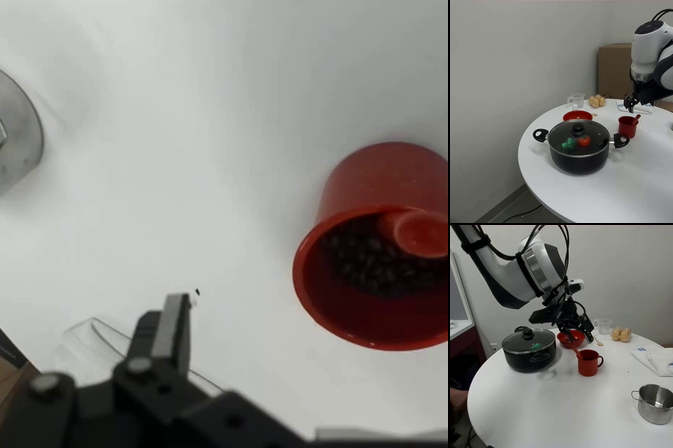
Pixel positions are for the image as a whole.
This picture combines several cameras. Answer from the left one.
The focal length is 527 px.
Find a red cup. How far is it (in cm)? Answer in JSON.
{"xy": [393, 173], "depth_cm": 26.3}
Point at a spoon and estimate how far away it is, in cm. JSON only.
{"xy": [425, 235], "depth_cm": 25.3}
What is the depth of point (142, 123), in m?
0.34
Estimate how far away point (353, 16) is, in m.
0.27
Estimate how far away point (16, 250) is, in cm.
44.9
